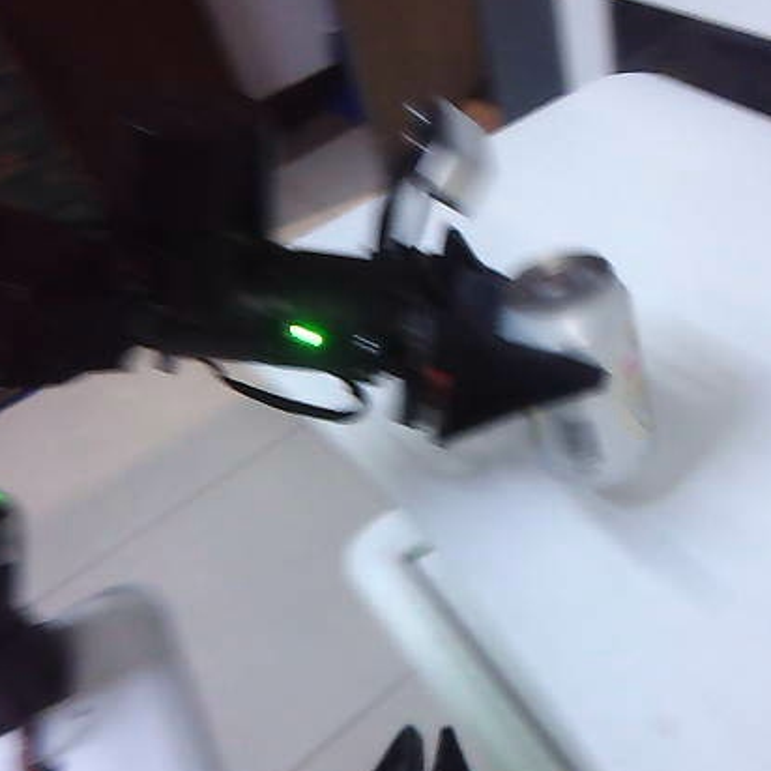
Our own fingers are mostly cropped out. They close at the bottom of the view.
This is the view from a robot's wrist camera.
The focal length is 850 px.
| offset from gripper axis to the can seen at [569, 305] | Right 0.033 m, then down 0.083 m. |
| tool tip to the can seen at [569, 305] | 0.309 m. |
